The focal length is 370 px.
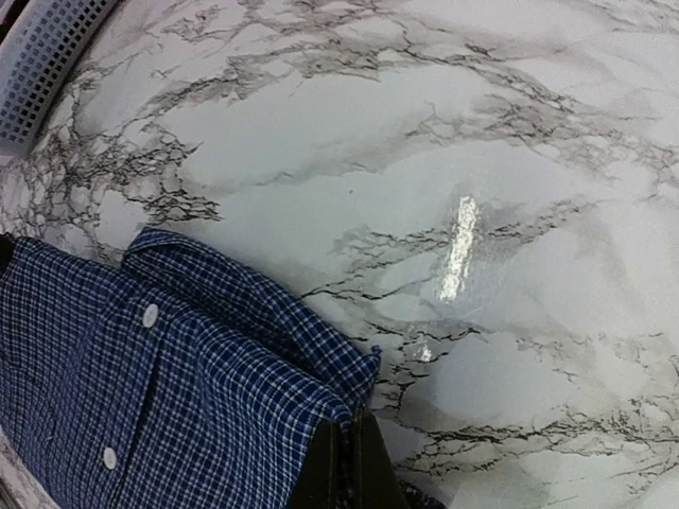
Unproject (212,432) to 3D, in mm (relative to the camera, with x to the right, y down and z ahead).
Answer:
(-52, 80, 143)

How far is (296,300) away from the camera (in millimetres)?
171

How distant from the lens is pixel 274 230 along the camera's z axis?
0.632 feet

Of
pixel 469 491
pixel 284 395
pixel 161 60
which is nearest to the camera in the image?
pixel 284 395

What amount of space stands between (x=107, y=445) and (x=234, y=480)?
3.21 inches

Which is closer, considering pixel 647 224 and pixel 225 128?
pixel 647 224

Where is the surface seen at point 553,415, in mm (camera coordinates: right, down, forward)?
(100, 74, 132)

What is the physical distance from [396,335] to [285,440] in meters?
0.073

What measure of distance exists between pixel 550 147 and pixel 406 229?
8.5cm

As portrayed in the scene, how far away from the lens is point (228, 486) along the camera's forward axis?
0.136 m

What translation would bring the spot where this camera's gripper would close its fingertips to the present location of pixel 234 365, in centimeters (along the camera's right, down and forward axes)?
(-3.7, -0.9, 3.7)

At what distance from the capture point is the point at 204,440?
14.4 cm

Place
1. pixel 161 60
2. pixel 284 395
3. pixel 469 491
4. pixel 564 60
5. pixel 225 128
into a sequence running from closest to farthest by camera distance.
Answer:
1. pixel 284 395
2. pixel 469 491
3. pixel 564 60
4. pixel 225 128
5. pixel 161 60

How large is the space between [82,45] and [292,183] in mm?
363

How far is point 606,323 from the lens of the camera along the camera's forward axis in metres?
0.132

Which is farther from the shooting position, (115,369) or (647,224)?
(115,369)

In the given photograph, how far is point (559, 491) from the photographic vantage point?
0.122 m

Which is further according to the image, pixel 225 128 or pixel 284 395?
pixel 225 128

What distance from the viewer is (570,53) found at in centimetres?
15.7

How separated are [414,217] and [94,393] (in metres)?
0.195

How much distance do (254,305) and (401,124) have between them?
0.388 ft

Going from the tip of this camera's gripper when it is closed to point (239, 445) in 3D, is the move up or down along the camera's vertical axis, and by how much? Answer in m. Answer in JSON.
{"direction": "down", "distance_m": 0.028}

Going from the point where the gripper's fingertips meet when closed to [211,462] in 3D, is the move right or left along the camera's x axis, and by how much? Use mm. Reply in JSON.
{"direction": "left", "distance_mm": 55}

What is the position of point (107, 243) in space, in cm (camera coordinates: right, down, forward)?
(-16.6, -0.6, 23.7)

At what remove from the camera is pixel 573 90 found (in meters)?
0.154

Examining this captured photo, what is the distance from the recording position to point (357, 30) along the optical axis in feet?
0.663

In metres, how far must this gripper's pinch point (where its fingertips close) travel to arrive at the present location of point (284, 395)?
0.027
